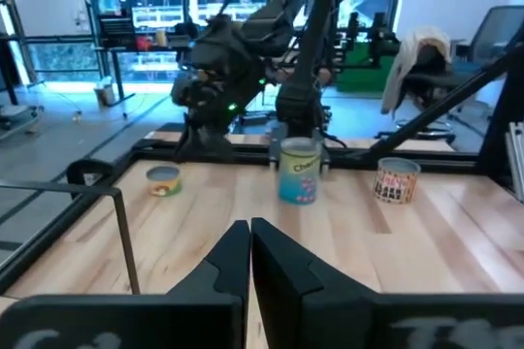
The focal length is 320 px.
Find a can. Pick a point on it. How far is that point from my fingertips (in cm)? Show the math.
Where the fingertips would meet: pixel (247, 232), depth ≈ 11.0 cm
Can: pixel (300, 150), depth ≈ 49.8 cm
Forward = object depth − fingertip depth = 49.8 − 11.0 = 38.8 cm
Right of the fingertips ≈ 11.9 cm
Down from the fingertips ≈ -6.2 cm
Total distance = √(forward² + right² + down²) = √(38.8² + 11.9² + (-6.2)²) = 41.1 cm
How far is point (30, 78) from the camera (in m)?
4.405
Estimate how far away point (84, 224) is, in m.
0.503
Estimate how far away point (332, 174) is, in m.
0.633
